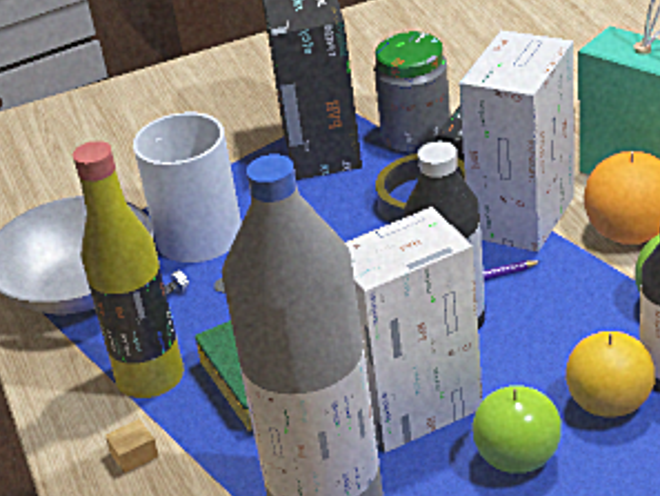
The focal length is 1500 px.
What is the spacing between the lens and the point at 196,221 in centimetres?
137.9

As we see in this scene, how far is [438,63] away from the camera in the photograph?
1458 mm

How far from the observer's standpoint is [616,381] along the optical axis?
114.2 cm

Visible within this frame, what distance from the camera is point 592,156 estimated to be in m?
1.426

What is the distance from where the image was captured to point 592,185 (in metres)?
1.329

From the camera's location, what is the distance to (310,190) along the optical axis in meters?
1.478

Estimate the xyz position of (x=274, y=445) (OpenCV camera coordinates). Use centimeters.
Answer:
(-3.9, 14.0, 105.7)

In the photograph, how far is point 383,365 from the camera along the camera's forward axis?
112.7 centimetres

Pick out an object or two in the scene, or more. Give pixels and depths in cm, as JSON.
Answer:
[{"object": "block", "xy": [132, 445], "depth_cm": 118.9}, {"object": "box", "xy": [312, 76], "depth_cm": 142.7}]

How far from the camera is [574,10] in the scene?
5.561ft

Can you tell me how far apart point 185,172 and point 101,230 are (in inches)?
7.49

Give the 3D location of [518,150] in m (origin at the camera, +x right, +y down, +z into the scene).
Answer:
(0.162, -0.084, 1.300)
